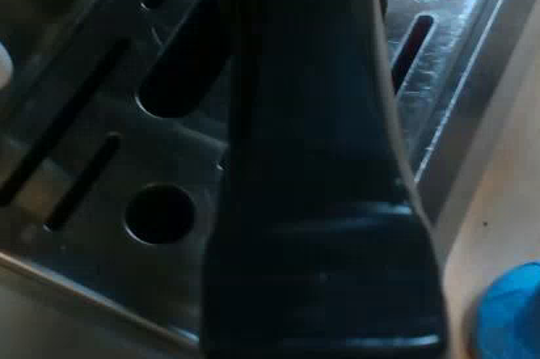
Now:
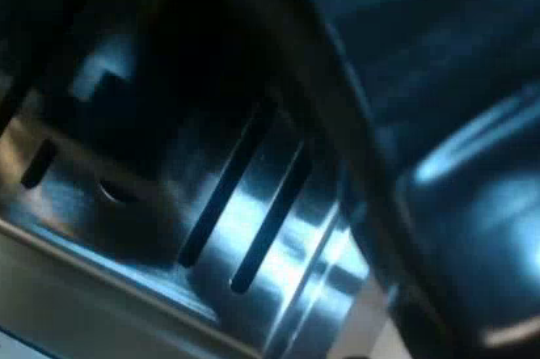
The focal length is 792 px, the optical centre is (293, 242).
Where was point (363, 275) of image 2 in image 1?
hidden
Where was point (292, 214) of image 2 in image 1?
hidden
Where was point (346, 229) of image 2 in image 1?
hidden
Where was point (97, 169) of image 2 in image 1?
[122, 212]
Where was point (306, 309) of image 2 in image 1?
hidden
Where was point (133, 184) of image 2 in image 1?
[158, 225]
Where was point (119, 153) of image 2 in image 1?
[145, 198]
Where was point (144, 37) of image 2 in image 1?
[170, 98]
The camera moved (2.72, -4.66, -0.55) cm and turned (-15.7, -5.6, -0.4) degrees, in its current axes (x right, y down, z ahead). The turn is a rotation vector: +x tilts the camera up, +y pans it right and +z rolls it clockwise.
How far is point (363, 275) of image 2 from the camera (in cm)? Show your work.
In image 1: hidden, so can't triangulate
Depth ~ 20.5 cm
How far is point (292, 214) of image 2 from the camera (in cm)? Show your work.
In image 1: hidden, so can't triangulate
Depth ~ 20.6 cm
